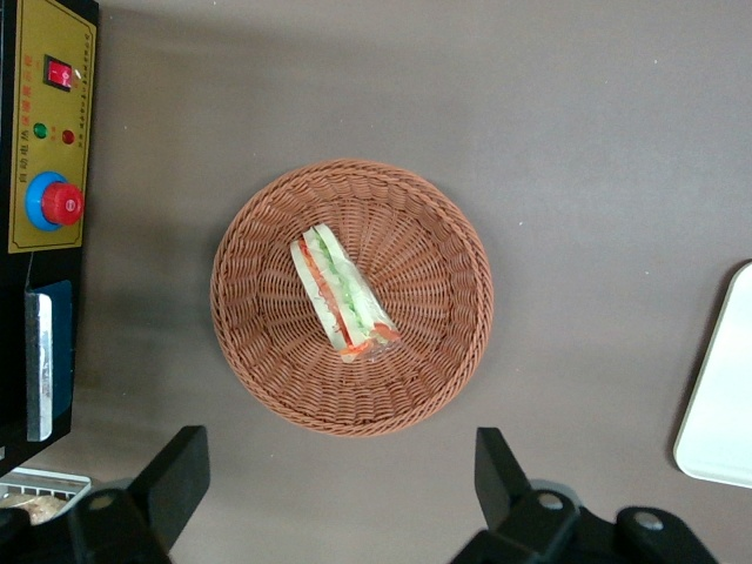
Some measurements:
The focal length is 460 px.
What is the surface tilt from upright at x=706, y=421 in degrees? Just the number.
89
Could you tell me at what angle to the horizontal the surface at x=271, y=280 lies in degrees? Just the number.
4
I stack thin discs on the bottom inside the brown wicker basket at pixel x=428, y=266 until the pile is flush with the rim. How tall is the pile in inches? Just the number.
1.8
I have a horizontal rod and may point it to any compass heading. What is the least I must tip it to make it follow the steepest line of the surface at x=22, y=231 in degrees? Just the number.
85
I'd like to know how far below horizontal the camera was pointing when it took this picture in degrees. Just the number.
79
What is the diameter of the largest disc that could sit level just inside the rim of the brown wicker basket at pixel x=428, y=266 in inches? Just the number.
10.8
